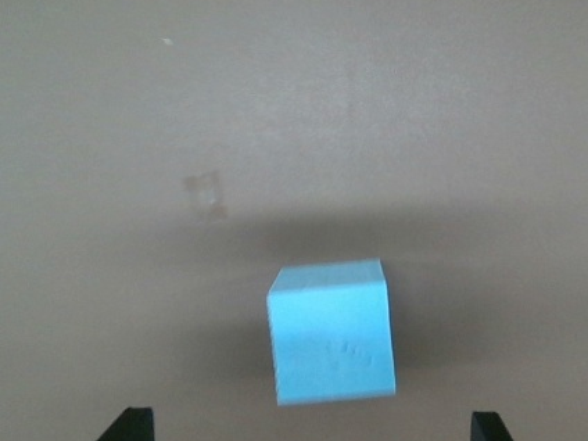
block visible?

Yep

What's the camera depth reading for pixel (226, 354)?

350 mm

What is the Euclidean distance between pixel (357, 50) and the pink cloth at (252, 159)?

Not in view

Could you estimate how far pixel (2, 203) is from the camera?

349 mm

